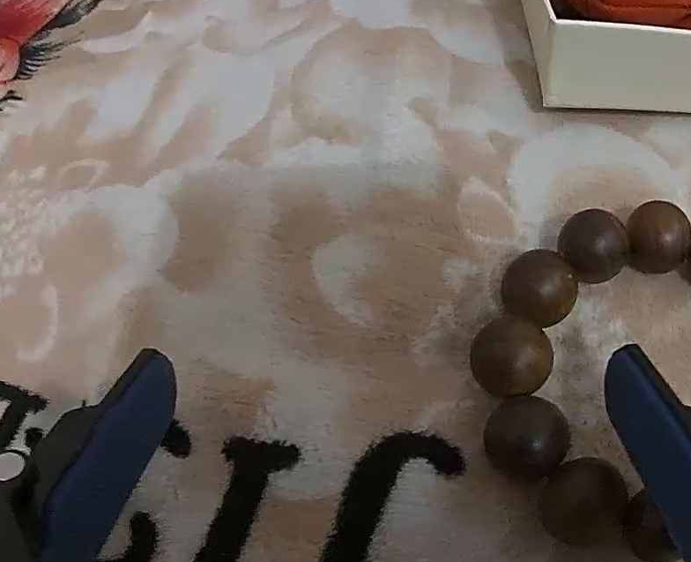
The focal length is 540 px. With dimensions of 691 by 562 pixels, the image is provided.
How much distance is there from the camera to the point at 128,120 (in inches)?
7.88

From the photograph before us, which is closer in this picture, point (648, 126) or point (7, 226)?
point (648, 126)

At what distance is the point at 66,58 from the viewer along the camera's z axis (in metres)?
0.237

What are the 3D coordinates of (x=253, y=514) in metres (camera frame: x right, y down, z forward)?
(-0.022, 0.055, 0.119)

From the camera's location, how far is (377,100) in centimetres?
18.1

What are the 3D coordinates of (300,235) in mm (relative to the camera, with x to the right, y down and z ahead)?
(-13, -13, 158)

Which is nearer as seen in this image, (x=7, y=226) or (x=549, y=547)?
(x=549, y=547)

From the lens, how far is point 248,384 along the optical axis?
137 millimetres

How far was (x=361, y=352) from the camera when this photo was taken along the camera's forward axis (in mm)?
137

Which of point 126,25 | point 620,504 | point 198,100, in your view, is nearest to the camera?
point 620,504

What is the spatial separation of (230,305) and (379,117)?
8.0 cm

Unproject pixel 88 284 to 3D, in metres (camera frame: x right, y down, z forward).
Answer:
(-0.082, 0.003, 0.161)

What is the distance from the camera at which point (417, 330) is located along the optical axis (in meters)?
0.138

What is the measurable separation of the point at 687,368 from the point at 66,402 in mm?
169

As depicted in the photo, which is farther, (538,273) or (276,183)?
(276,183)

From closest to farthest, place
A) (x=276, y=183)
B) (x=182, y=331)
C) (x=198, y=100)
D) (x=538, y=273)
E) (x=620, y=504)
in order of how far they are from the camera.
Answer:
(x=620, y=504), (x=538, y=273), (x=182, y=331), (x=276, y=183), (x=198, y=100)

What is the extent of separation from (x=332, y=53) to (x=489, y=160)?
0.266 ft

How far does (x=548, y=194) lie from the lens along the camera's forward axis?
15.3cm

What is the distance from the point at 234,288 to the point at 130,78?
127 millimetres

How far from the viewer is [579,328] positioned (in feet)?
0.430

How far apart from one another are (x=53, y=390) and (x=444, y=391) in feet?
0.364

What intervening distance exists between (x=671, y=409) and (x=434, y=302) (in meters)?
0.070

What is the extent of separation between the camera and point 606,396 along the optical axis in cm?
10.9
